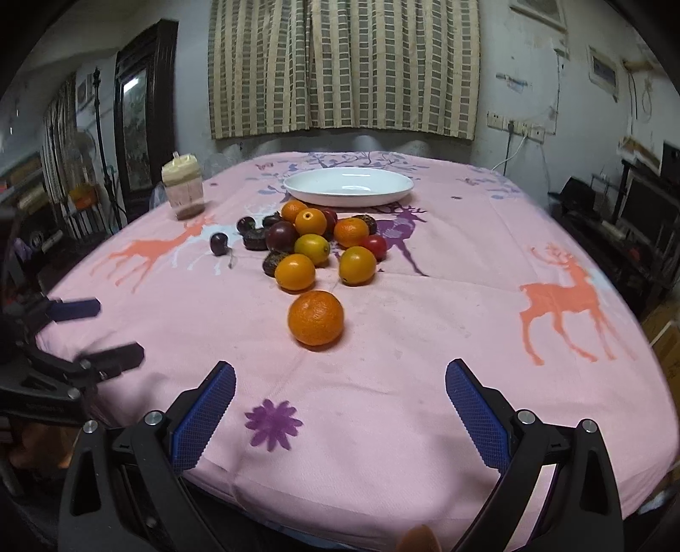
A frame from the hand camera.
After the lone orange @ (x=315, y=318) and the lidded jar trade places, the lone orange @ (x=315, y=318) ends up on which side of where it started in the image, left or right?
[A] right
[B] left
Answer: [B] left
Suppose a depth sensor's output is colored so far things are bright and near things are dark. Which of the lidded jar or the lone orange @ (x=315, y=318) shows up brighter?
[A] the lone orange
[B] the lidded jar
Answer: [B] the lidded jar
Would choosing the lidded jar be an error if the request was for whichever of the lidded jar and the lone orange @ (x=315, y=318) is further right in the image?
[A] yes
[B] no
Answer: [A] yes
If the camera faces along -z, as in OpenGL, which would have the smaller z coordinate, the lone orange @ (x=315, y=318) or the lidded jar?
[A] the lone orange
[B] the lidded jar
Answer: [B] the lidded jar
